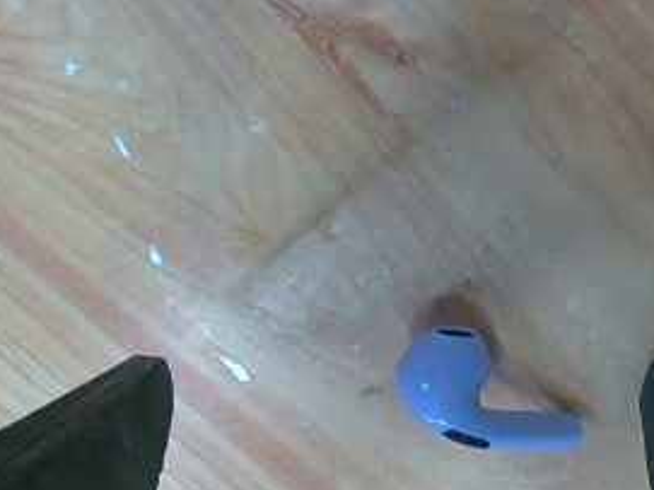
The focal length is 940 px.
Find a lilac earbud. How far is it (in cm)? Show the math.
Pixel: (442, 370)
Endpoints: (413, 345), (533, 447)
Apparent size = √((533 − 413)² + (447 − 345)²) = 157 px
Physical size ≈ 2.6 cm
Depth = focal length × physical size ÷ apparent size = 940 × 2.6 ÷ 157 = 15.6 cm
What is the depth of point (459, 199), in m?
0.139
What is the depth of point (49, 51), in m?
0.141
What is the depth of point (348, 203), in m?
0.144
